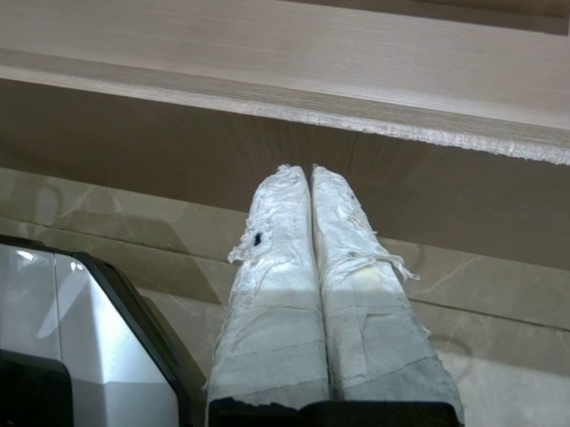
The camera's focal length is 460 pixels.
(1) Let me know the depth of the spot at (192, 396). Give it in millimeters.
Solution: 416 millimeters.
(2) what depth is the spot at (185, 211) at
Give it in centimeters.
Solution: 62.3 centimeters.
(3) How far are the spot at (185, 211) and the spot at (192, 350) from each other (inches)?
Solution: 7.3 inches.
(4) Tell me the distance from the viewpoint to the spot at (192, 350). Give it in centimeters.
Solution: 61.1 centimeters.
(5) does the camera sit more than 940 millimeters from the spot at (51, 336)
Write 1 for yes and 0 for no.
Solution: 0
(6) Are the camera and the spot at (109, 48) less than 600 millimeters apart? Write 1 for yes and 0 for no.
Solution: 1
